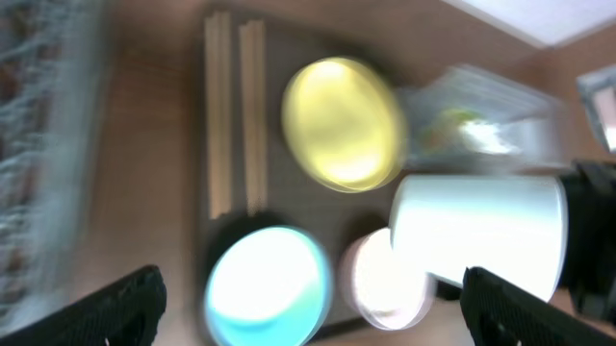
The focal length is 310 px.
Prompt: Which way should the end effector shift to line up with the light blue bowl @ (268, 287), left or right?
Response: left

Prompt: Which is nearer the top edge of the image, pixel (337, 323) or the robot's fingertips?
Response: the robot's fingertips

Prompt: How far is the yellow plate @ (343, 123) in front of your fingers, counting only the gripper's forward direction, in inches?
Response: 14 inches

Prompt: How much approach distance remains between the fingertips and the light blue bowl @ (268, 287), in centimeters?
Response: 18 centimeters

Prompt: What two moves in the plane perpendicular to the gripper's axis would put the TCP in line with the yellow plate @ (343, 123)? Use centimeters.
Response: 5 centimeters to the right, 6 centimeters down

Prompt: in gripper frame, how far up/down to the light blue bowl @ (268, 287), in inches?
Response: 7 inches down

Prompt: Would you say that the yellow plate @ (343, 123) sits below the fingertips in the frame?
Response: no

